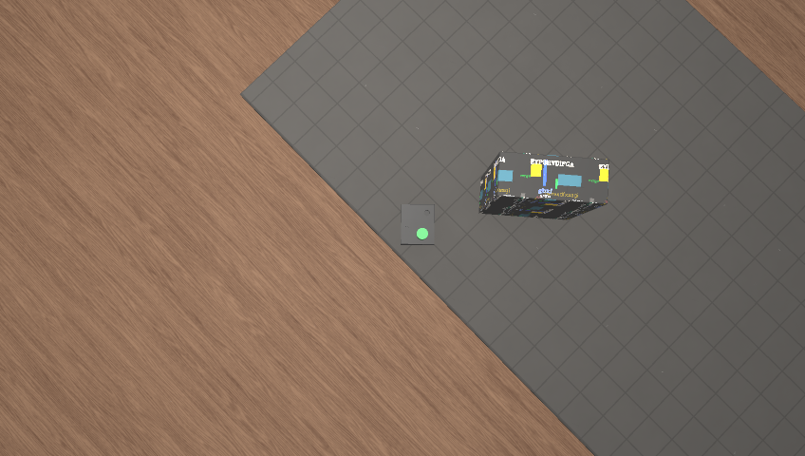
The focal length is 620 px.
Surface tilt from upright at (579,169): 90 deg
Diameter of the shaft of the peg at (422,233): 0.7 inches
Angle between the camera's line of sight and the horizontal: 85 deg
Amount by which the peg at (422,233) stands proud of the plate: 0.8 inches
